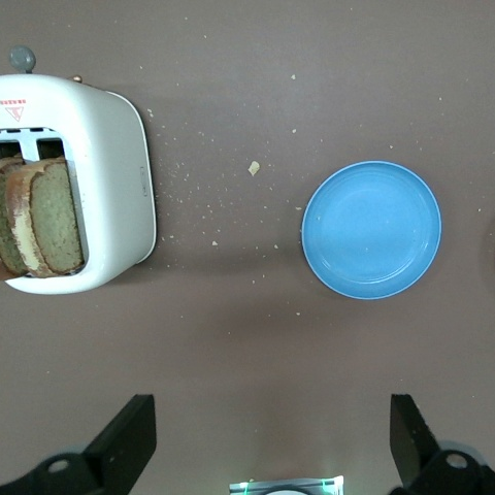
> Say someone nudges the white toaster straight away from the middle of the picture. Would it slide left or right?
left
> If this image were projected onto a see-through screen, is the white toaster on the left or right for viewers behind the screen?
right
